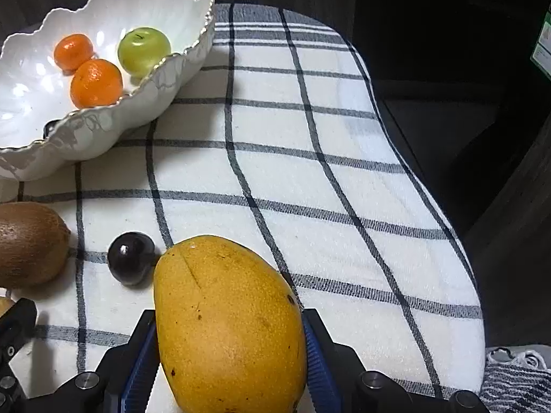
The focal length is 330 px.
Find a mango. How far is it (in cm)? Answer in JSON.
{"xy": [228, 317], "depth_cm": 9.4}
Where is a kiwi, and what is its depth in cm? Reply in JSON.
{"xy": [20, 245], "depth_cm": 15.1}
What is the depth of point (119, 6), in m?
0.307
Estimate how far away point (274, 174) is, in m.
0.209
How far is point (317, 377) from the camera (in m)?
0.087
